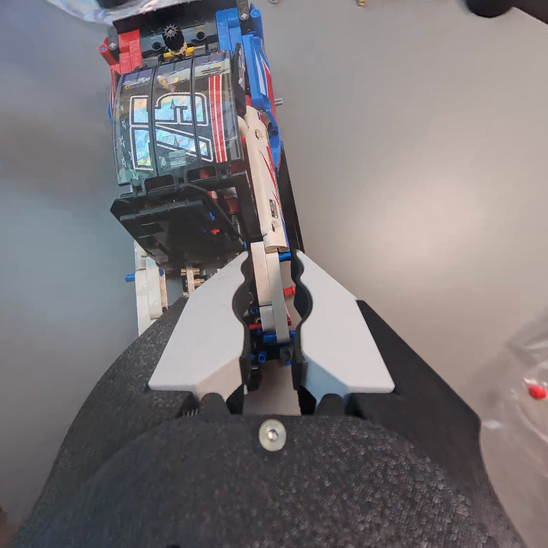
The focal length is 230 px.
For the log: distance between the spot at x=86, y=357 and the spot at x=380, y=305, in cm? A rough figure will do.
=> 24 cm.
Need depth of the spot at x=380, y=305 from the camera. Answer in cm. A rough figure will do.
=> 17 cm.
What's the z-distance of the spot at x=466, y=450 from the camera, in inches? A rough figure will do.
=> 2 in.
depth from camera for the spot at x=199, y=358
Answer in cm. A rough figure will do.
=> 7 cm.
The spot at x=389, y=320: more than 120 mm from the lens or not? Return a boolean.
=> True
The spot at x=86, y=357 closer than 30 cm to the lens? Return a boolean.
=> True
